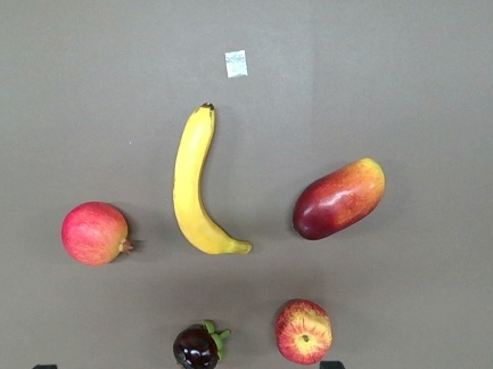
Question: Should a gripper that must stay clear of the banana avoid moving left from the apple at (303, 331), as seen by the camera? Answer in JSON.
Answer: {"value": "yes"}

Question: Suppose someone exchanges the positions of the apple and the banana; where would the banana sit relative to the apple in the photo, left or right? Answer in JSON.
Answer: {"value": "right"}

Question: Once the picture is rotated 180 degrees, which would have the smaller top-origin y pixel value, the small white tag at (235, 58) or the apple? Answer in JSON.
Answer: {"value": "the apple"}

